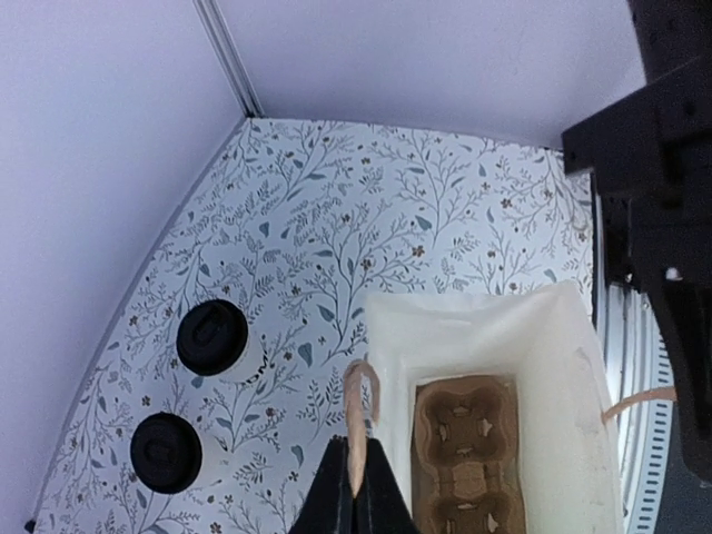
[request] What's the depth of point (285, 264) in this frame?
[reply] Its depth is about 56.0 centimetres.
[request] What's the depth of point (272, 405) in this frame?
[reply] Its depth is about 45.0 centimetres.
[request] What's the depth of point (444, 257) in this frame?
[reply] Its depth is about 51.9 centimetres.
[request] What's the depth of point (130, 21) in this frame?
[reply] Its depth is about 46.8 centimetres.
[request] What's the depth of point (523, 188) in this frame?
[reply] Its depth is about 55.8 centimetres.
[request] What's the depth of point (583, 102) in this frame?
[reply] Its depth is about 54.4 centimetres.
